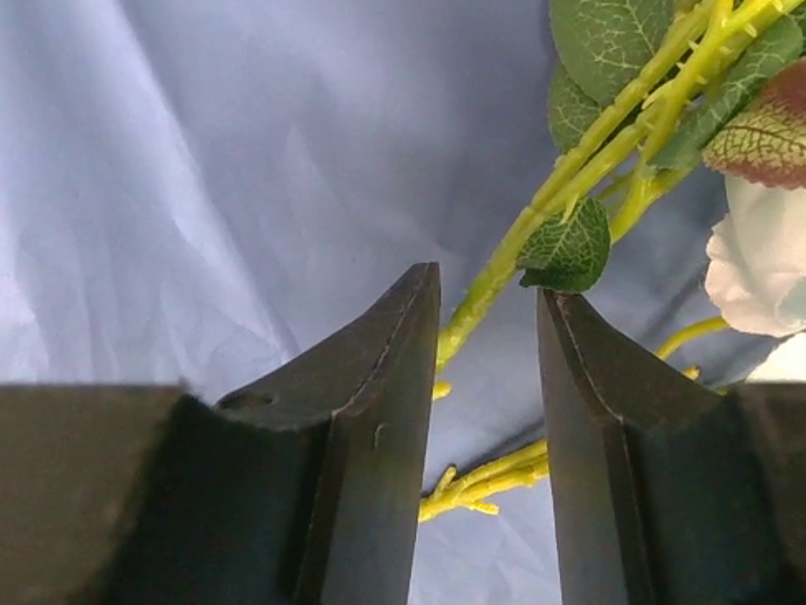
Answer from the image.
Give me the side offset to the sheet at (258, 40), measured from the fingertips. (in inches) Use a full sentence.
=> To be in line with the sheet, the fingertips should slide 2.1 inches to the left.
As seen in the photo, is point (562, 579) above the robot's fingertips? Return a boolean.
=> False.
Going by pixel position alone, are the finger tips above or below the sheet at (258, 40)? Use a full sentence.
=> The finger tips appear below the sheet at (258, 40) in the picture.
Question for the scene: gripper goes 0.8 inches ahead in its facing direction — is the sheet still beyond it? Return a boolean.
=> true
